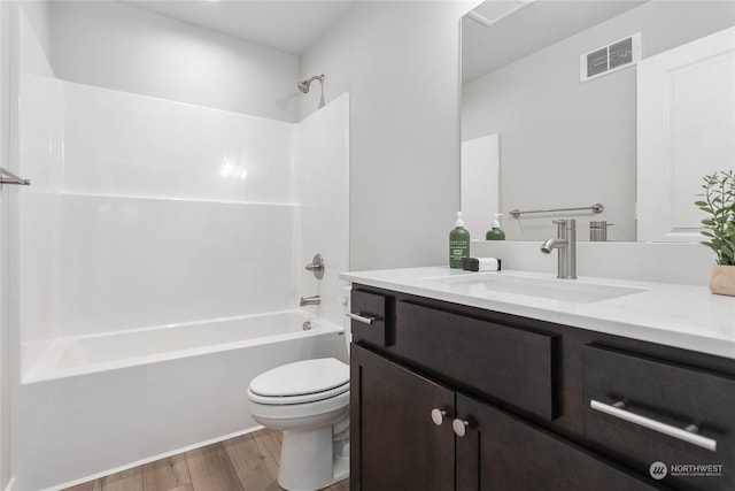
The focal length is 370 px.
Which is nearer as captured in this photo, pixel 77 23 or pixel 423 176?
pixel 423 176

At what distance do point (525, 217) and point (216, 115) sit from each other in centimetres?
221

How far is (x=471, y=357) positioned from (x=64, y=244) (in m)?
2.36

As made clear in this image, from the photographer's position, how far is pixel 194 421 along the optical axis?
1.83m

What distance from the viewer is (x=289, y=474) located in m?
1.51

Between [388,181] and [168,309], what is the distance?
1664 mm

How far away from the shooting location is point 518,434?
2.22ft

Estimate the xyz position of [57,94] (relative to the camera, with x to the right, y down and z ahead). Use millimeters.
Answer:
(-1730, -841, 2047)

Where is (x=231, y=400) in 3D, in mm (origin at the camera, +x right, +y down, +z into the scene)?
(-718, 818, 1933)

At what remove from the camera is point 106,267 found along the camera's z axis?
220cm

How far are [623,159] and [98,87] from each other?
2.71 m

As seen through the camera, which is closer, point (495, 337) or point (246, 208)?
point (495, 337)

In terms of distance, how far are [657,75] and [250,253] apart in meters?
2.42

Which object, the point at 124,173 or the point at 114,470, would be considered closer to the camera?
the point at 114,470

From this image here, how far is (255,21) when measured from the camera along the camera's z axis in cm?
242

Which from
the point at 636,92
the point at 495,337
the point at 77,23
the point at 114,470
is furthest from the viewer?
the point at 77,23

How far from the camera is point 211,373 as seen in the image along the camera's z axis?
1.87 metres

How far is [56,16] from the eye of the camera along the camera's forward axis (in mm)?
2082

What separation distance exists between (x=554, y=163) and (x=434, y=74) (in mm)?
708

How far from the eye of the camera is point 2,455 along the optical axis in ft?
4.46

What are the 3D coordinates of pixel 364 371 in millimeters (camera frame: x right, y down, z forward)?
(-9, 394, 1142)

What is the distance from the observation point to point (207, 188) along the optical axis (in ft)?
8.43

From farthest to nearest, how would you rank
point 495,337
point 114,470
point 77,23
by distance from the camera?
point 77,23, point 114,470, point 495,337
